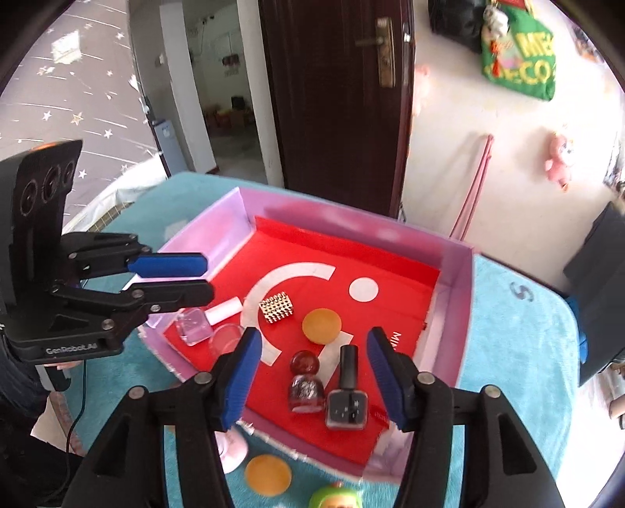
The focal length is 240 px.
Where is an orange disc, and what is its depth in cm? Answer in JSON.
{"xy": [322, 323], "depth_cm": 22.3}
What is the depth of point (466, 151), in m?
0.82
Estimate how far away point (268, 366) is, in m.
0.21
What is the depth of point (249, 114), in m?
3.34
